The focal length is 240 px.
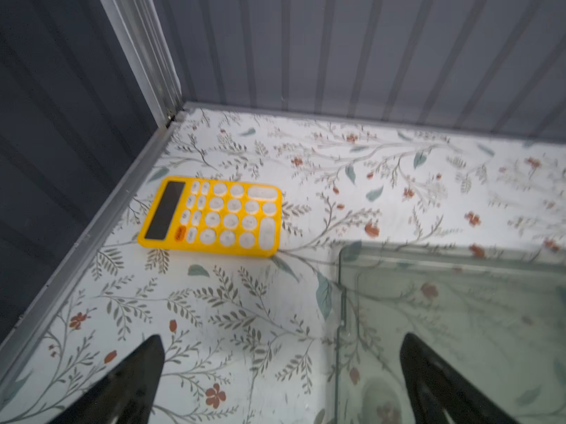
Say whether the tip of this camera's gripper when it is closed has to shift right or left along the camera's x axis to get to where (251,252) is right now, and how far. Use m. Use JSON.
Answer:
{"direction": "left", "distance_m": 0.030}

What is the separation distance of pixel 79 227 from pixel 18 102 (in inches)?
5.63

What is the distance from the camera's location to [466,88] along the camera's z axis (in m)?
0.348

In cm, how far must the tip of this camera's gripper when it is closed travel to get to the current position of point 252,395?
12.0

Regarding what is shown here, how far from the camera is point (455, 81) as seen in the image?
344mm

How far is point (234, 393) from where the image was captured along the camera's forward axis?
0.595 ft

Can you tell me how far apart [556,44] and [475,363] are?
368 millimetres

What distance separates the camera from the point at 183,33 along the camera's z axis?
14.25 inches

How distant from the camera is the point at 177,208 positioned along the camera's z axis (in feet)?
0.846

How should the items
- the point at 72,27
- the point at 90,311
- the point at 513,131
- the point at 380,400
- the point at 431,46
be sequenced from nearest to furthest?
the point at 380,400 → the point at 90,311 → the point at 72,27 → the point at 431,46 → the point at 513,131

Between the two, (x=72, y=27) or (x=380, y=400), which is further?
(x=72, y=27)

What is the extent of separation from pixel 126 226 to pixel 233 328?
164 mm

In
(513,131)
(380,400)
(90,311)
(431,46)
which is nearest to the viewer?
(380,400)

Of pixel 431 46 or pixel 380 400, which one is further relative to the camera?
pixel 431 46

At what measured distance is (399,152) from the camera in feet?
1.095

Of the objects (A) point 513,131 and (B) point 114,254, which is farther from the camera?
(A) point 513,131

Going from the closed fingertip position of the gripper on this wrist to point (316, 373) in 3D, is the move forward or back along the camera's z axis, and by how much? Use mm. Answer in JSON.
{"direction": "forward", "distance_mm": 94}

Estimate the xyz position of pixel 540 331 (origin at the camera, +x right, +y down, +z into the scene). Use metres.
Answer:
(0.221, 0.096, 0.206)

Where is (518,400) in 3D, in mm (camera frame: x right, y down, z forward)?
(177, 132, 179)

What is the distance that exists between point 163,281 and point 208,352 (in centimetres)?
7.8

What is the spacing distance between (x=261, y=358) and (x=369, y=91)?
37.5 centimetres

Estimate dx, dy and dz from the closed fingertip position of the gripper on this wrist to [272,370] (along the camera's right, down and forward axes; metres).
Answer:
(-0.007, 0.067, 0.096)

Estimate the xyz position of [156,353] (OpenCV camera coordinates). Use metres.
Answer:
(-0.048, 0.050, 0.089)

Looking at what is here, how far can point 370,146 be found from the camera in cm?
34.0

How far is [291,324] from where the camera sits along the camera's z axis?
0.685ft

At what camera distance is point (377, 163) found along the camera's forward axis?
1.052ft

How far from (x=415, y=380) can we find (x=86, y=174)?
1.286ft
